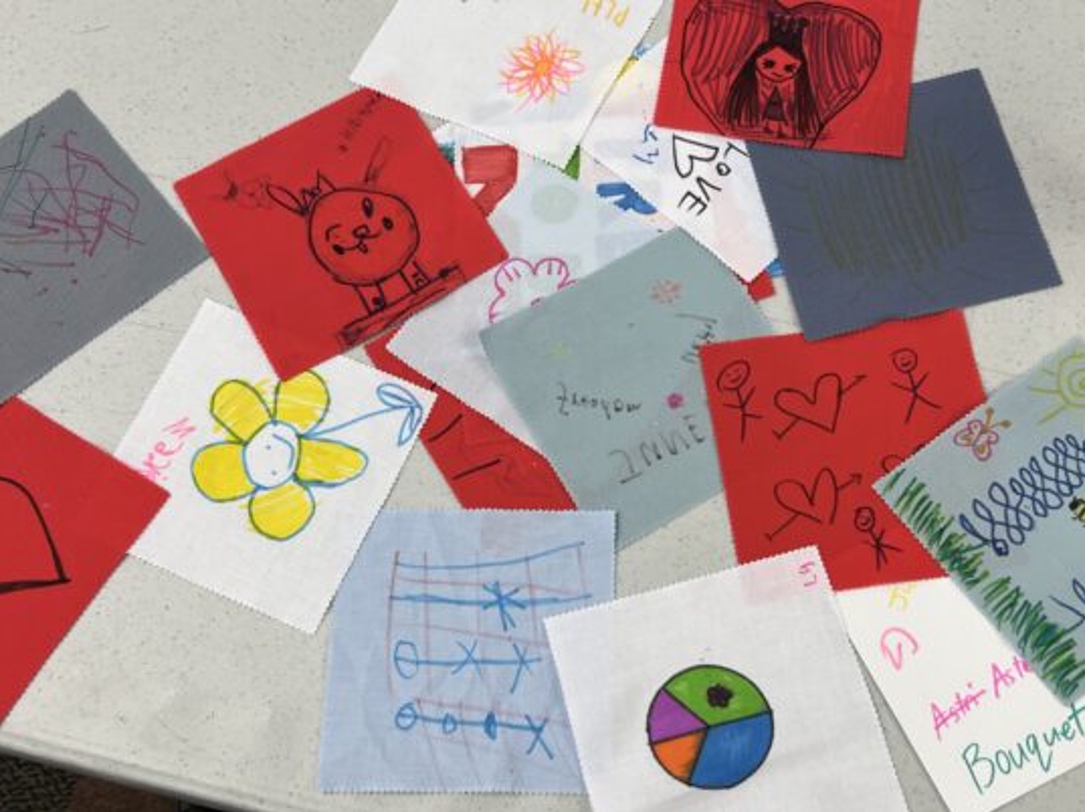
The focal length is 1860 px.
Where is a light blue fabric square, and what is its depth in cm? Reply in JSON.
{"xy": [459, 651], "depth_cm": 101.6}
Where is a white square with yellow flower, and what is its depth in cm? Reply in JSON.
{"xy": [269, 467], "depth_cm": 106.3}
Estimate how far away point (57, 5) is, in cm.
118.6
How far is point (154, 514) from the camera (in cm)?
105.8
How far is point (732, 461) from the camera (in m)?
1.04
